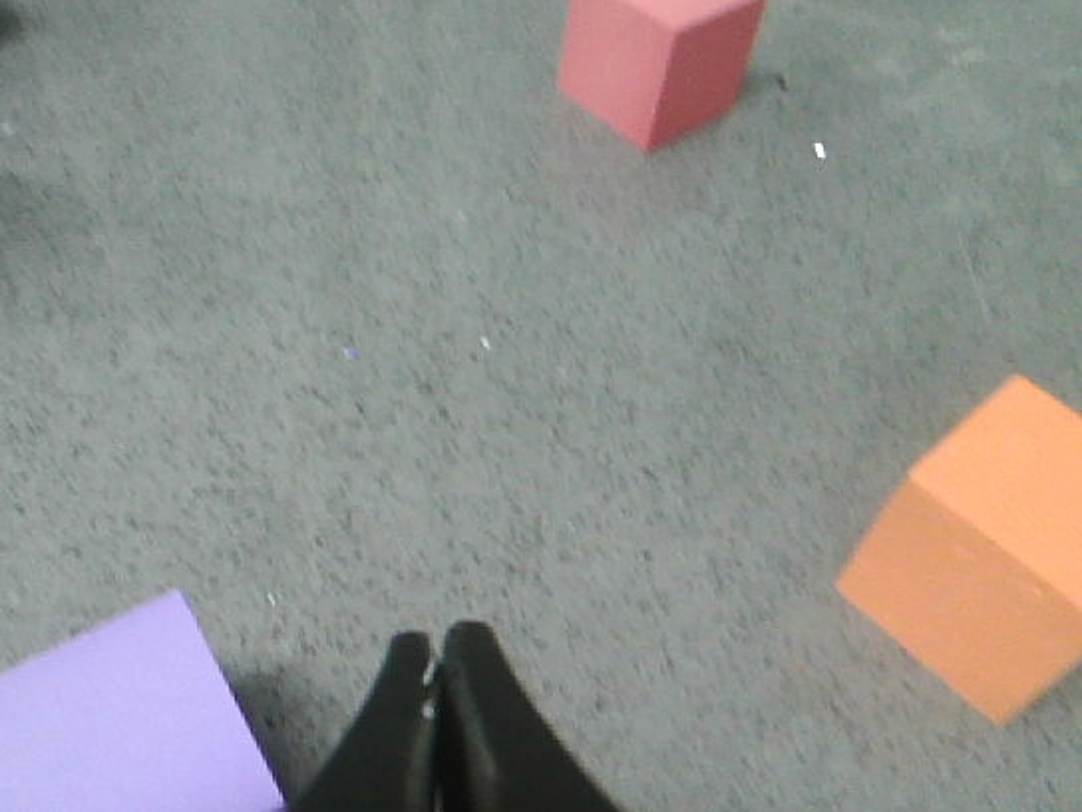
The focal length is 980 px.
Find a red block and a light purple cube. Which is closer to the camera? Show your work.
Red block: at (655, 58), depth ≈ 42.4 cm
Light purple cube: at (108, 775), depth ≈ 21.4 cm
Compare the depths: 21.4 < 42.4
Closer: light purple cube
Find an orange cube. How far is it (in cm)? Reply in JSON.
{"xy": [965, 568], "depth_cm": 27.3}
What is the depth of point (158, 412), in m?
0.349
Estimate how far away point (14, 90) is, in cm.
45.8
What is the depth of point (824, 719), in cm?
29.1
